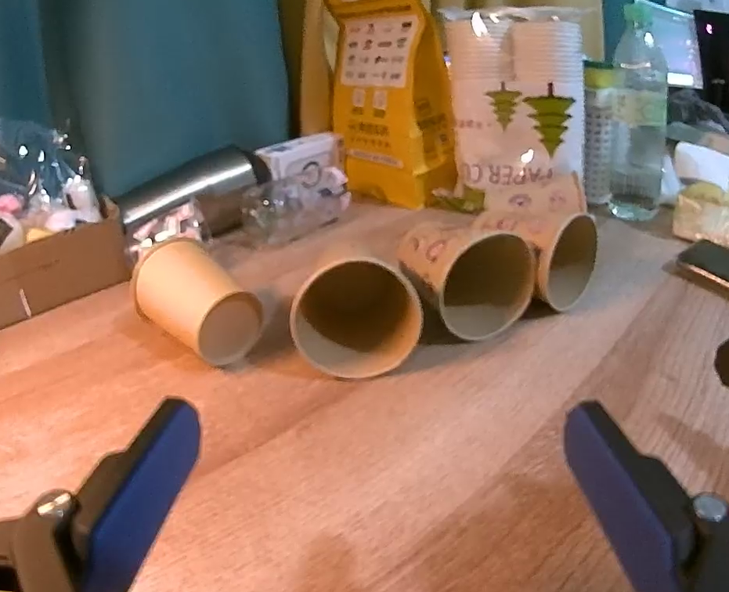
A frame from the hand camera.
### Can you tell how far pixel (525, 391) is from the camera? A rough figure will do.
26 cm

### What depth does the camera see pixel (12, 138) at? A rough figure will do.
36 cm

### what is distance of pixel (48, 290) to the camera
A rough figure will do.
37 cm

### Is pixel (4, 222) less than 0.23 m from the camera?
no

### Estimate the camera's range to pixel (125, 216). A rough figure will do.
42 cm

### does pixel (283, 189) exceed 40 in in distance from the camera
no

